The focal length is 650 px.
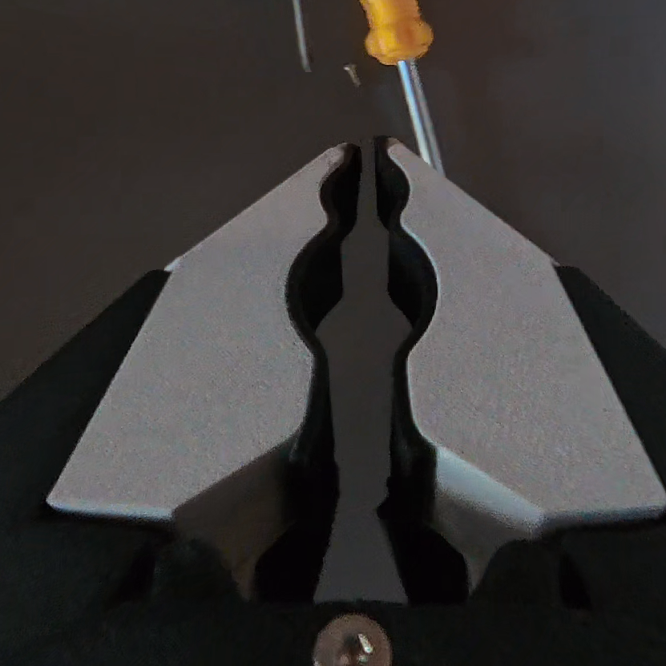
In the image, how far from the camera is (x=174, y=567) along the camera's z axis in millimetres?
66

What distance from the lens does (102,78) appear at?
0.150m

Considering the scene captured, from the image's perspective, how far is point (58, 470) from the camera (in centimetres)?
7.4

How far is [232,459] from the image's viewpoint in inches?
2.91

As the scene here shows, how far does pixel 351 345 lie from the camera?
7.01 inches

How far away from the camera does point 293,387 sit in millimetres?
80

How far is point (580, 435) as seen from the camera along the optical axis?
2.89 inches

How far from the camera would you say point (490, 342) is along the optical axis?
84 millimetres
